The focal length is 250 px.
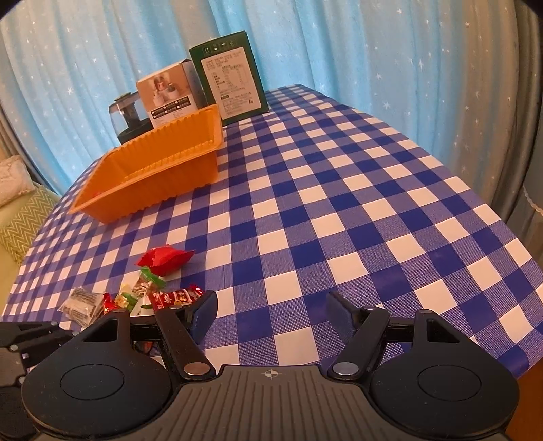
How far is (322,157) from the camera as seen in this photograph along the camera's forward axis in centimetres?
33.9

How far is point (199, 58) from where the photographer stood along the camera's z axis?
0.423 meters

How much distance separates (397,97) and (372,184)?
0.691 meters

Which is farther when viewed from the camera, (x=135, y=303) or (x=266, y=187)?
(x=266, y=187)

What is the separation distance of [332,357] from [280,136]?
0.367 metres

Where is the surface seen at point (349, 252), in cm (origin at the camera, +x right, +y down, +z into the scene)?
(6.9, 1.5, 21.4)

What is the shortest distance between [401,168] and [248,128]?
1.008 ft

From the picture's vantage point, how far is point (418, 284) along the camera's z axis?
0.172 metres

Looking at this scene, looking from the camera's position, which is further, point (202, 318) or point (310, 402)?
point (202, 318)

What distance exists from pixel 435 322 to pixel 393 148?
309 mm

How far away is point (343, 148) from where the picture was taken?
345 millimetres

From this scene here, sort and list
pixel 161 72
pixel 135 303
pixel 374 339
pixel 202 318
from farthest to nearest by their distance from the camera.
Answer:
pixel 161 72 > pixel 135 303 > pixel 202 318 > pixel 374 339

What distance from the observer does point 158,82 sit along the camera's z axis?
50.5 centimetres

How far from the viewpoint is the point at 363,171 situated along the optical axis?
0.963ft

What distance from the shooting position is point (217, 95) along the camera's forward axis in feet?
1.599

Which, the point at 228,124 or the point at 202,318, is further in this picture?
the point at 228,124

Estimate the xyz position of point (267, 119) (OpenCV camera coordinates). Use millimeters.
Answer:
(-7, -242, 496)

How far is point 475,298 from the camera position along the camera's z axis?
0.477 feet

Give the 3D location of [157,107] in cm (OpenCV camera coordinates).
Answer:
(-29.1, -32.8, 54.9)

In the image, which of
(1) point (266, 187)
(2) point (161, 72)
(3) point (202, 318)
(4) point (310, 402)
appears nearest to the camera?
(4) point (310, 402)

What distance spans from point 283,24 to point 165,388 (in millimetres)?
871

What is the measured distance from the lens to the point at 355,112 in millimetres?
431

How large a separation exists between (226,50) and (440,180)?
470mm
